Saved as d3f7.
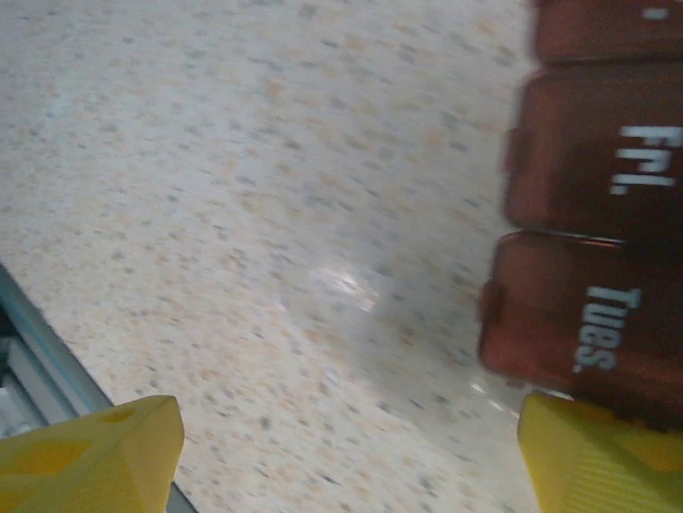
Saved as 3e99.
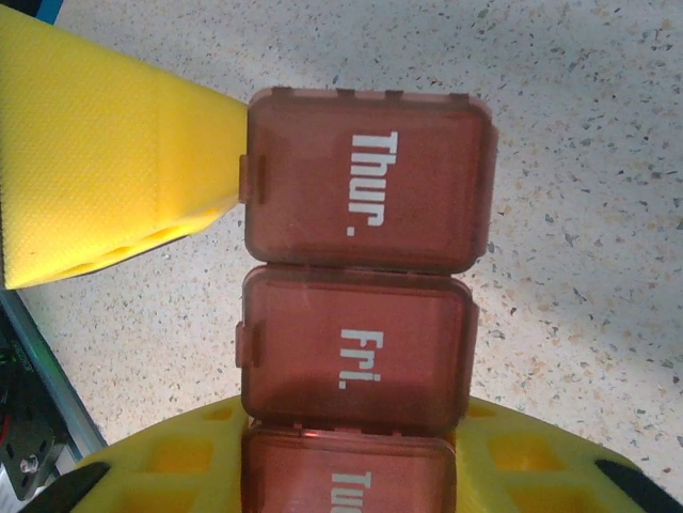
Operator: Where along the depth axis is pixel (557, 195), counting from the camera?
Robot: Roughly 18 cm
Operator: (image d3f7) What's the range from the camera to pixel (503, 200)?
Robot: Roughly 10 cm
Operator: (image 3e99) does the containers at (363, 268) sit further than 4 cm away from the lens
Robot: Yes
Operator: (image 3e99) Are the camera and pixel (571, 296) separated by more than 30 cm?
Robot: No
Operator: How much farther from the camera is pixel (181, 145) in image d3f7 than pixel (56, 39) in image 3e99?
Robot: 8 cm
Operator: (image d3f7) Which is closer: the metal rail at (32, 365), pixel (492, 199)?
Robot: Pixel (492, 199)
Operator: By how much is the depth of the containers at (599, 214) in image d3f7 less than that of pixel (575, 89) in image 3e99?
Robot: 10 cm
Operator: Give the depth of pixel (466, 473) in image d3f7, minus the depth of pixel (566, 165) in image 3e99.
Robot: -7 cm
